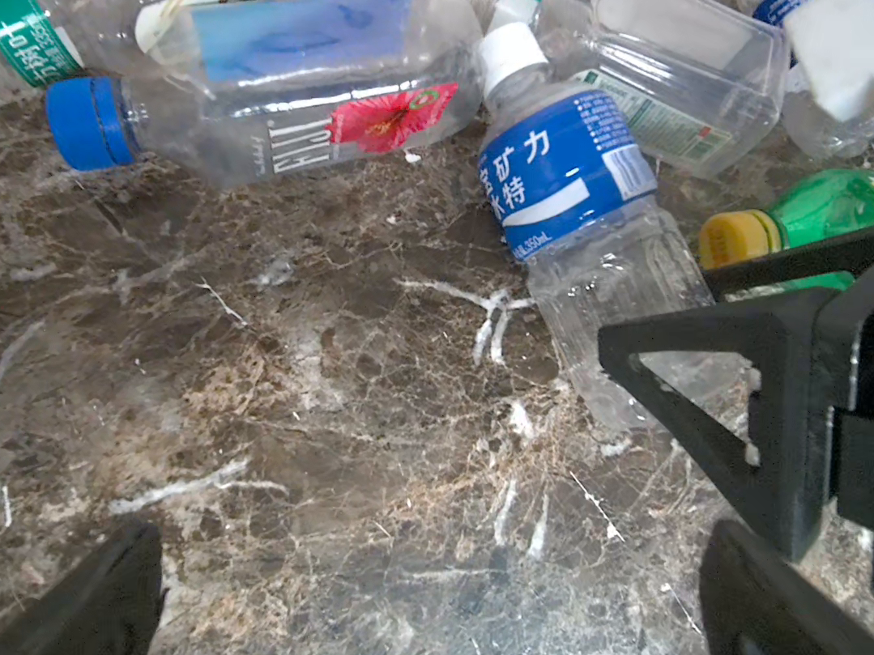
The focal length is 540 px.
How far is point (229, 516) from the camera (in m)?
0.200
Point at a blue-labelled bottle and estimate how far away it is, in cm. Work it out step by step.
Pixel: (567, 178)
Opposite edges: (513, 254), (656, 188)
Size in the image = √((656 - 513)² + (254 - 188)²) = 157 px
Physical size ≈ 6.0 cm
Depth = focal length × physical size / size in the image = 540 × 6.0 / 157 = 20.6 cm
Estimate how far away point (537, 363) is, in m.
0.245
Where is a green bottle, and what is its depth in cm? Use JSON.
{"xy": [842, 202], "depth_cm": 25.1}
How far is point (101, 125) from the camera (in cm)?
18.8
